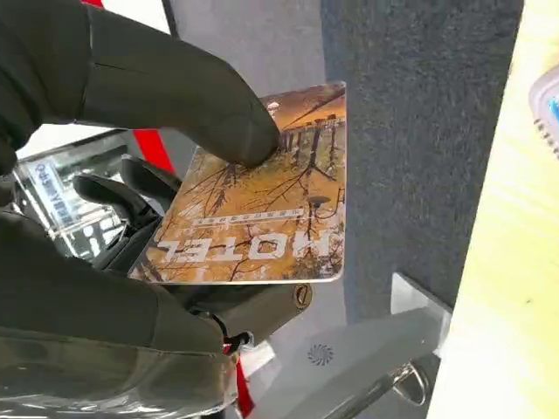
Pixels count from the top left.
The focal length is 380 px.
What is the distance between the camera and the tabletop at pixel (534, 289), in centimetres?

around 23.5 cm

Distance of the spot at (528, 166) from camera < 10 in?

yes

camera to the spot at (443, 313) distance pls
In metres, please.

around 1.424 m

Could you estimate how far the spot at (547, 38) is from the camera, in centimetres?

around 17.8 cm

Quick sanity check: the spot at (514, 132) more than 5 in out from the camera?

yes

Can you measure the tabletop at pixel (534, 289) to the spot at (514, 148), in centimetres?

around 9.1 cm

